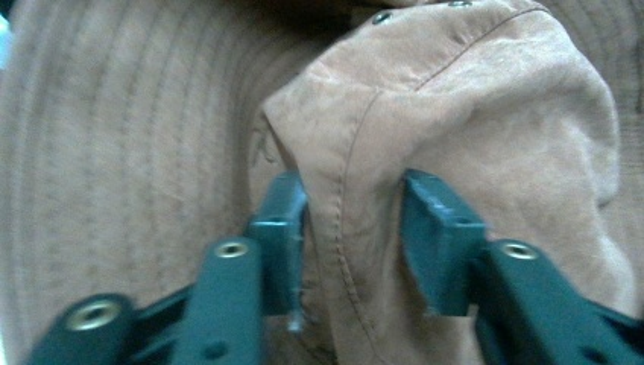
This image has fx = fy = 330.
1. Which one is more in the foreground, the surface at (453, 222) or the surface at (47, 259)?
surface at (453, 222)
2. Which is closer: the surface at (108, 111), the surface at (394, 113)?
surface at (394, 113)
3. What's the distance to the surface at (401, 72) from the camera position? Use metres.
0.132
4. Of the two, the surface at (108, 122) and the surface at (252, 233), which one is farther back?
surface at (108, 122)
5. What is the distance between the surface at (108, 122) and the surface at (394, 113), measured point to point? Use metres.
0.118
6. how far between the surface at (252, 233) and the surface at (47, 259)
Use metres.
0.095
